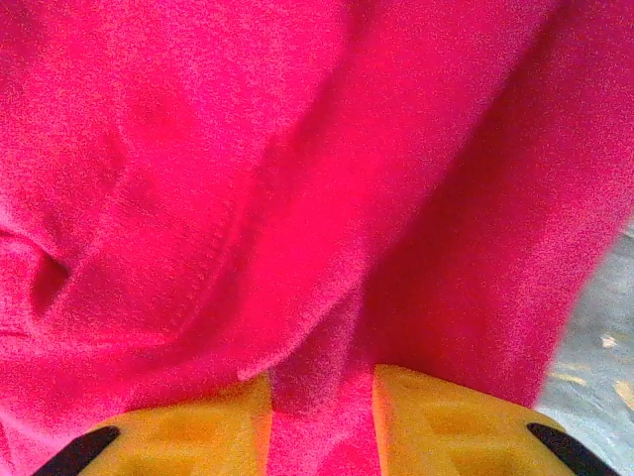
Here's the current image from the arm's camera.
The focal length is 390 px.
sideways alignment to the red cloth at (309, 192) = left by 0.3 cm
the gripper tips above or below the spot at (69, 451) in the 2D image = above
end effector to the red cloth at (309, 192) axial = 0.7 cm
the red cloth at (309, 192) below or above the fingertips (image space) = above
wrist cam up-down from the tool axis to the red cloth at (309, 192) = up by 4.6 cm
